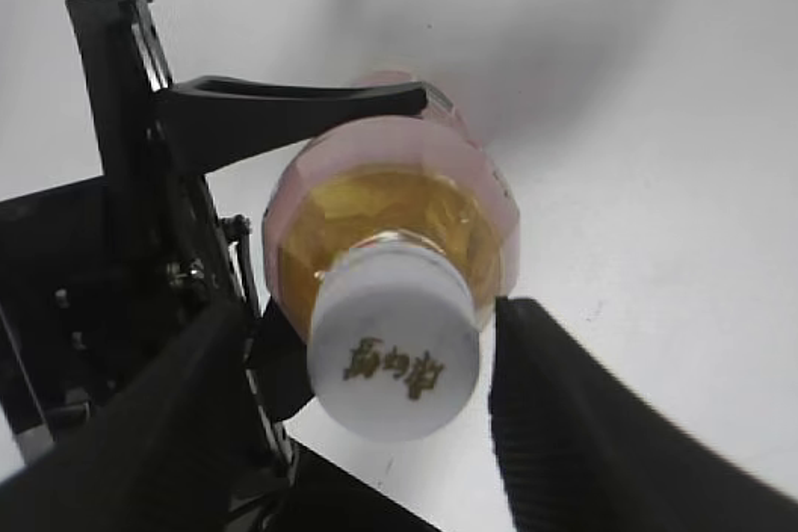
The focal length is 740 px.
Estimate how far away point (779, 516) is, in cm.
6.4
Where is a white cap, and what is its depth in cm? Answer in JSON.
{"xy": [395, 343], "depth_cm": 11.2}
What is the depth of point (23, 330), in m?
0.200
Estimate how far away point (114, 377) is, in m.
0.211
